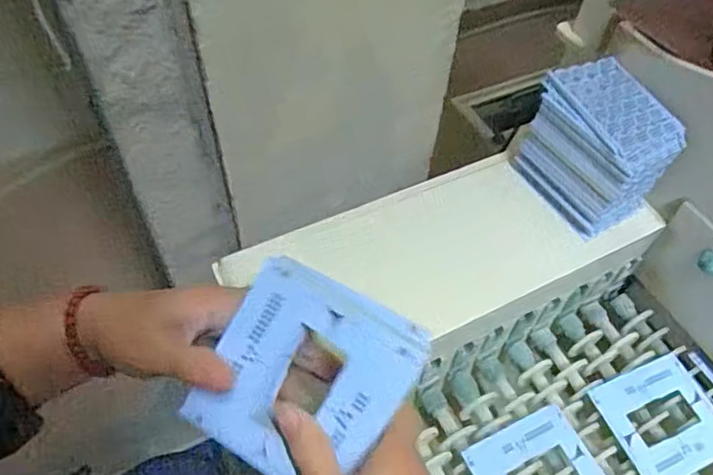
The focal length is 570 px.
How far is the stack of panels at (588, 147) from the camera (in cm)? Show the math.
Opposite edges: (543, 81), (653, 187)
Physical size ≈ 14.6 cm
Apparent size = √((653 - 543)² + (187 - 81)²) = 153 px
Distance = focal length × physical size / apparent size = 570 × 14.6 / 153 = 54.4 cm
